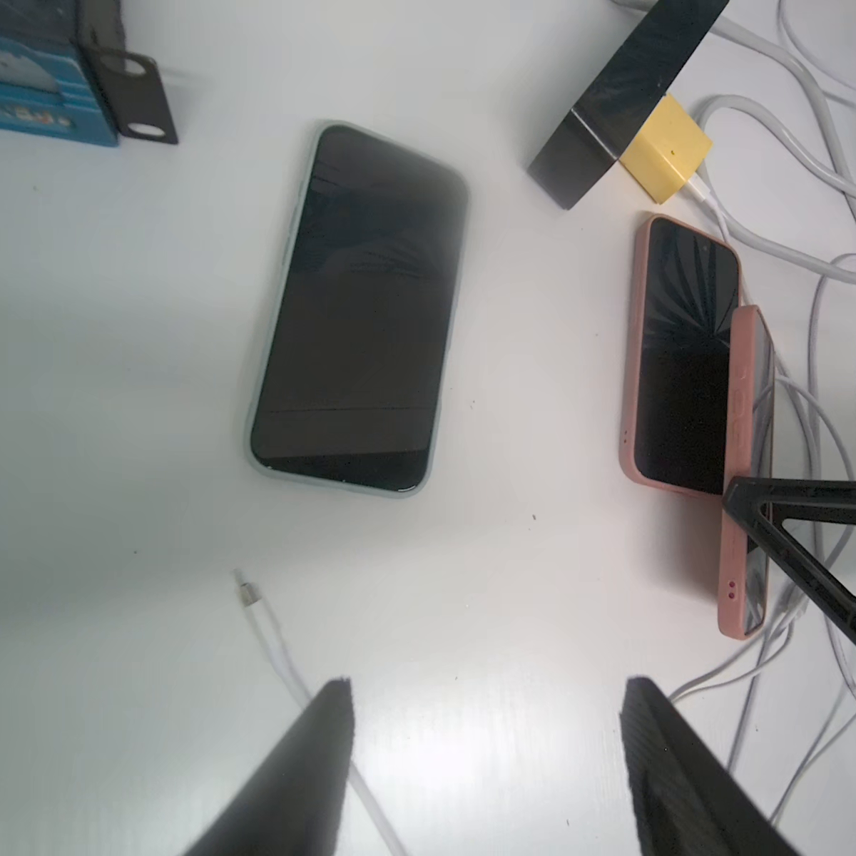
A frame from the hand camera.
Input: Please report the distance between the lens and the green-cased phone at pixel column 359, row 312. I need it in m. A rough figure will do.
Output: 0.20 metres
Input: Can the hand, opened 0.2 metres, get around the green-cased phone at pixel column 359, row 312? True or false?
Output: true
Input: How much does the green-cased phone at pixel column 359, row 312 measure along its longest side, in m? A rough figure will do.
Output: 0.15 metres
